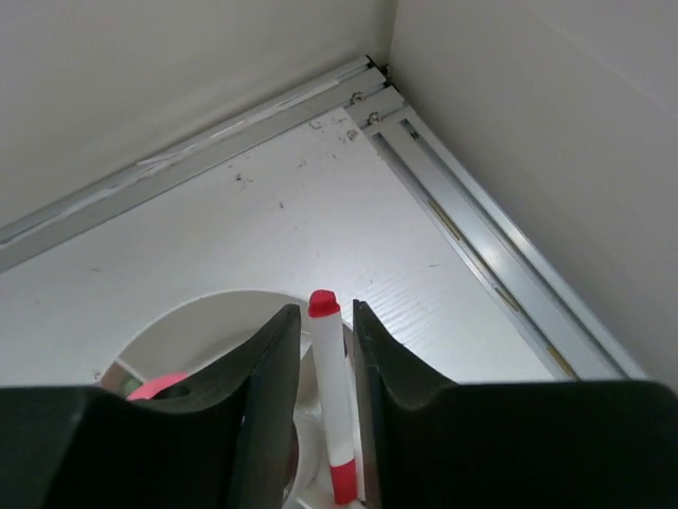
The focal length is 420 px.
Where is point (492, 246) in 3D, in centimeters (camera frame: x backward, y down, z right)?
(-33.4, -0.9, 12.0)

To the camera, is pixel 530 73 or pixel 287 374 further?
pixel 530 73

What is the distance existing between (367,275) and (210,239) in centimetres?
12.4

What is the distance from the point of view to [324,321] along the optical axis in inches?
5.97

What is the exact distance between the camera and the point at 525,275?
32.3 centimetres

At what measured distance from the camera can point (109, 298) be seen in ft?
1.01

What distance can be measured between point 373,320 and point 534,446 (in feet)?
0.30

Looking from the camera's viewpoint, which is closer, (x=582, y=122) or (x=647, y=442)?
(x=647, y=442)

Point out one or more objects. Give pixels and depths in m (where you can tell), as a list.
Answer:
- metal rail [477, 244]: 0.334 m
- cup [181, 330]

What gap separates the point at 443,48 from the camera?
1.101ft

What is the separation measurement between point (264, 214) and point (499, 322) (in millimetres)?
194

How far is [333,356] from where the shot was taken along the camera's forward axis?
0.16 meters

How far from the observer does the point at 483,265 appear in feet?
1.07

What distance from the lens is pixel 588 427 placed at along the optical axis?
1.23 inches

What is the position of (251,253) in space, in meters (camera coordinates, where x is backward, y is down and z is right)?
(-0.319, -0.003, -0.068)

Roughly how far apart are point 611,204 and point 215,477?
0.29 metres

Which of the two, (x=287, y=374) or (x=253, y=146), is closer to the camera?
(x=287, y=374)

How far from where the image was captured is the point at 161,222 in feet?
1.09
